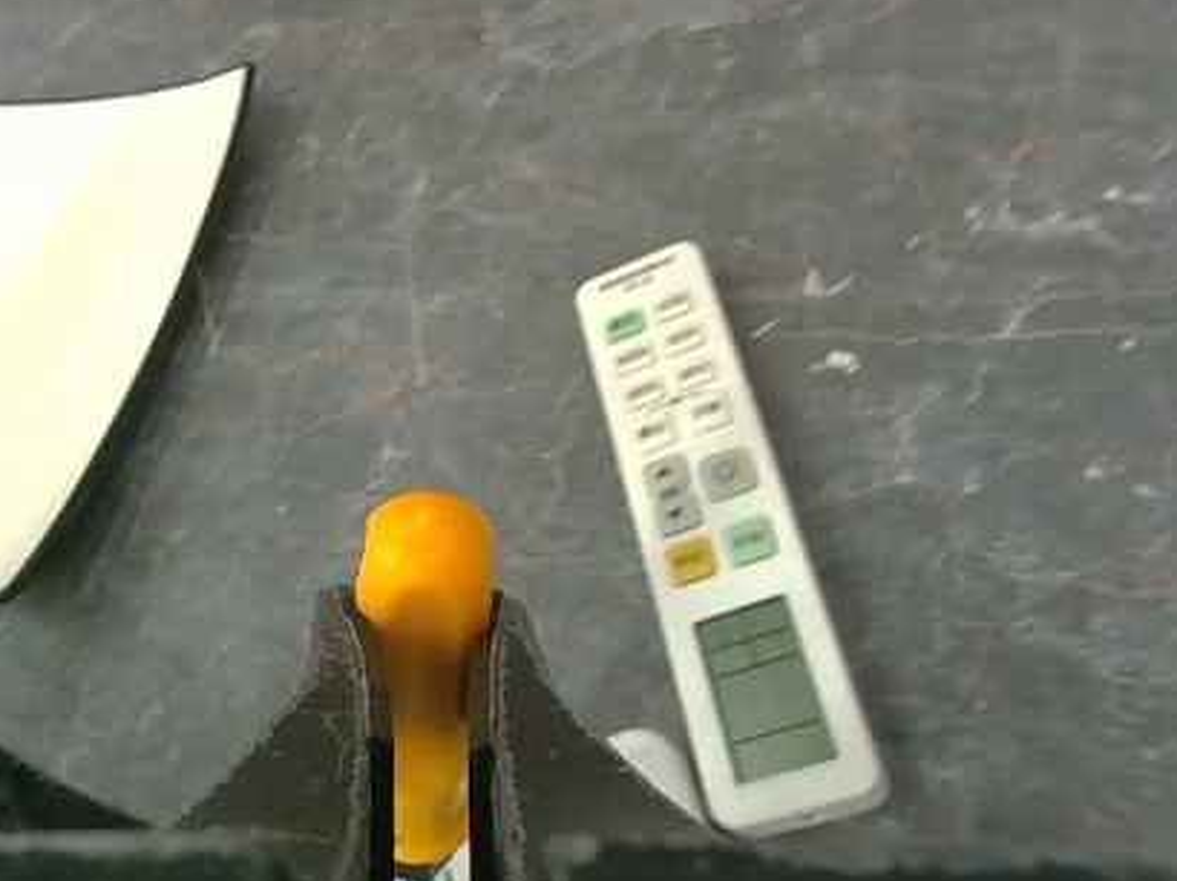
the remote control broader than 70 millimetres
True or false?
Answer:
false
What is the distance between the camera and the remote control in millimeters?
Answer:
235 millimetres.
